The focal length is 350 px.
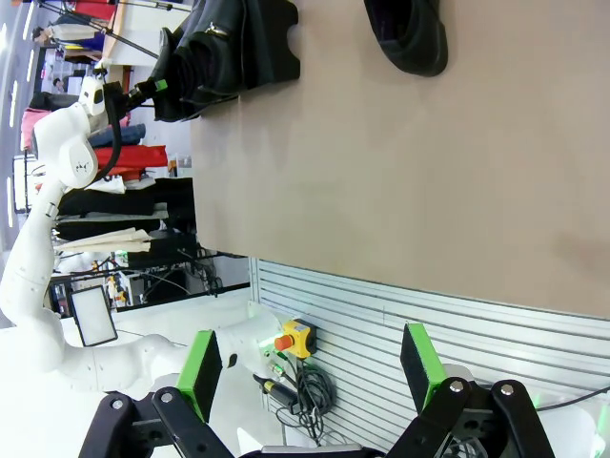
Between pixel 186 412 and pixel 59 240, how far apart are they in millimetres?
2077

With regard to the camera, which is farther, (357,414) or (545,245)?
(357,414)

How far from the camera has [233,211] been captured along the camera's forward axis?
2.771 ft

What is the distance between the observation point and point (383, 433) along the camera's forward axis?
0.72m

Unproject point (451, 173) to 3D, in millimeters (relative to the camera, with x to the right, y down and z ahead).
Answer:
(188, -80, 414)

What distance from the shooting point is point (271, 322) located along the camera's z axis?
96.3cm

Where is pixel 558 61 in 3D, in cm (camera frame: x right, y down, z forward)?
(28.4, -19.5, 27.8)

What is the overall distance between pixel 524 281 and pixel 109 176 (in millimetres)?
1957

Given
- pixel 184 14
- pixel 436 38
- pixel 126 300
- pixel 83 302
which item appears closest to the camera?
pixel 436 38

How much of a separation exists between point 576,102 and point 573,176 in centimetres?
8.3

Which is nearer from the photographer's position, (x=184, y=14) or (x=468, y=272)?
(x=468, y=272)

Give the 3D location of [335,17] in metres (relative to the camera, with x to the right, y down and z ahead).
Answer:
(0.053, -0.374, 0.514)

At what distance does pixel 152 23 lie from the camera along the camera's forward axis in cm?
235.6

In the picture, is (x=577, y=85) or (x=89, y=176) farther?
(x=89, y=176)

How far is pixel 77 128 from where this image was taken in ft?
1.89

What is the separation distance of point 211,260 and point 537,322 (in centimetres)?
292.4

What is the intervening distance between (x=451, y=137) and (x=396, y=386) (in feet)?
1.76

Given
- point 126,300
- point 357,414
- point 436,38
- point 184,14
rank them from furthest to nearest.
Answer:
point 126,300 > point 184,14 > point 357,414 > point 436,38

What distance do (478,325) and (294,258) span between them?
14.65 inches

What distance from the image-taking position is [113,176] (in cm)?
174.0

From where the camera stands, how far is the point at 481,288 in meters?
0.40

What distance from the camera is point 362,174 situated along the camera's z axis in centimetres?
52.7

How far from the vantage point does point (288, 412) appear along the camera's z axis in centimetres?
98.2
